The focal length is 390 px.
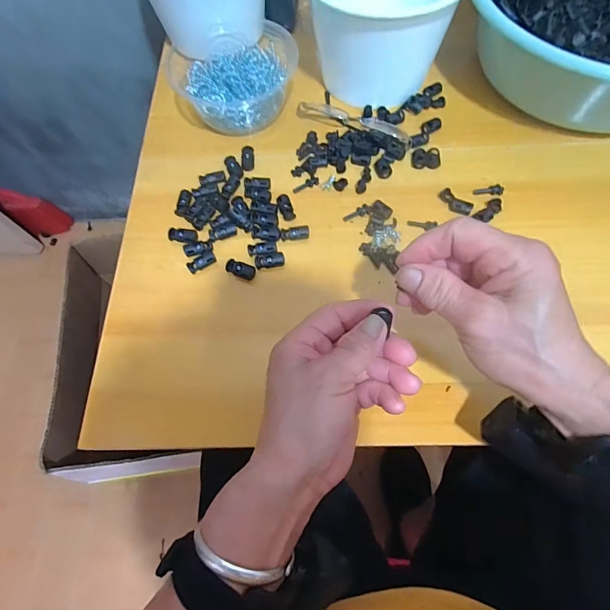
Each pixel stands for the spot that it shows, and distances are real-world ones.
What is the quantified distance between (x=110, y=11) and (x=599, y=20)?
683 mm

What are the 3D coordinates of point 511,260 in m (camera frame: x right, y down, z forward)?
(0.105, -0.023, 0.198)

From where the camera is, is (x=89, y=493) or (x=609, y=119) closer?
(x=609, y=119)

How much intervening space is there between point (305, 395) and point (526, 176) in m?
0.34

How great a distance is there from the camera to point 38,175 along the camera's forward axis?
3.148 feet

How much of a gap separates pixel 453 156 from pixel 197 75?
292 mm

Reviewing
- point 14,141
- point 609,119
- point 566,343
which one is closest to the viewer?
point 566,343

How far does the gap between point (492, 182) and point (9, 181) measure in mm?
1085

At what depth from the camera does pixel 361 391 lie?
0.850ft

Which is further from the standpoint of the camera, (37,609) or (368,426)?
(37,609)

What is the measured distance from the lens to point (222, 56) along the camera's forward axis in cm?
44.5

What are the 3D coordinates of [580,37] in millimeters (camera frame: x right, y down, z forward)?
(260, -252, 367)

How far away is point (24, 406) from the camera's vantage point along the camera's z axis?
2.739 feet

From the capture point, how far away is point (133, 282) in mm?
369

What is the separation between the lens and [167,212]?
1.290 ft

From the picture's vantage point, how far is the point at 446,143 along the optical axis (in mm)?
415

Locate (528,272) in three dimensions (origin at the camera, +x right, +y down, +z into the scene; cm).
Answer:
(11.2, -1.6, 19.5)

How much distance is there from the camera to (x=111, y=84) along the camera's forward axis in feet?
2.34

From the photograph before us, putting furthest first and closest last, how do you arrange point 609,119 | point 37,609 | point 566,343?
point 37,609 → point 609,119 → point 566,343

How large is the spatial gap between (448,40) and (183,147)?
362 mm

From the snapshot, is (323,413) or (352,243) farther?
(352,243)

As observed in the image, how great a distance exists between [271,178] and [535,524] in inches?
16.35

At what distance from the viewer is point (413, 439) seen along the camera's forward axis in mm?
302
